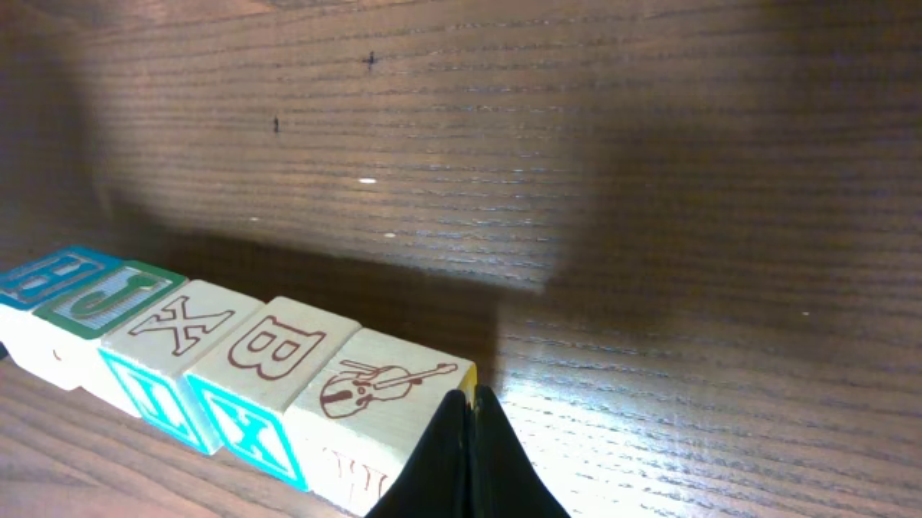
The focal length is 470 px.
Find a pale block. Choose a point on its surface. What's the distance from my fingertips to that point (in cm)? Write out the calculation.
Where the fingertips would meet: pixel (455, 428), depth ~ 9.5 cm
Pale block: pixel (248, 379), depth ~ 10.5 cm
Forward = object depth - fingertip depth = 10.5 - 9.5 = 1.0 cm
Right of the fingertips ~ -4.7 cm
Down from the fingertips ~ -0.7 cm
Total distance = sqrt(forward**2 + right**2 + down**2) = sqrt(1.0**2 + (-4.7)**2 + (-0.7)**2) = 4.9 cm
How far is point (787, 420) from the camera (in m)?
0.108
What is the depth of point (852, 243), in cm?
10.2
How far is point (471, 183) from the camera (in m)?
0.128
